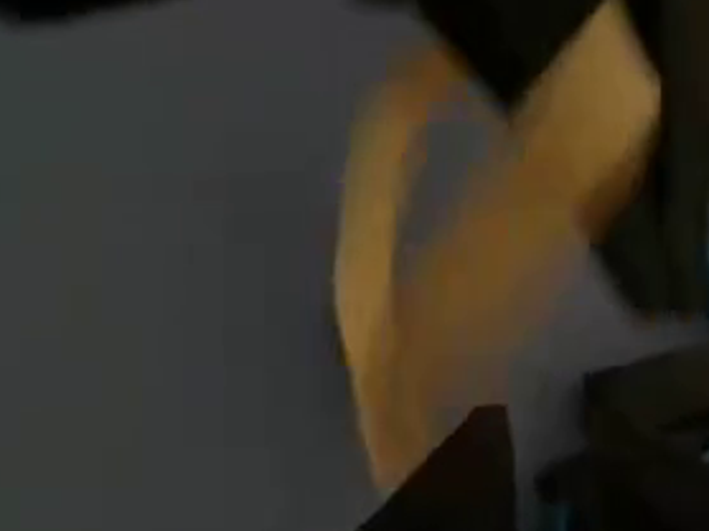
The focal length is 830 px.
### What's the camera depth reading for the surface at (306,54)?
The depth at the surface at (306,54) is 26.8cm.

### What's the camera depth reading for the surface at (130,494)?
The depth at the surface at (130,494) is 21.2cm.

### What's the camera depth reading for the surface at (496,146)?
The depth at the surface at (496,146) is 26.9cm.

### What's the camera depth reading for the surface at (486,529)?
The depth at the surface at (486,529) is 6.9cm.

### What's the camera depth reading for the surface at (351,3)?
The depth at the surface at (351,3) is 27.9cm.

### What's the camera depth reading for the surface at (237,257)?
The depth at the surface at (237,257) is 24.0cm.

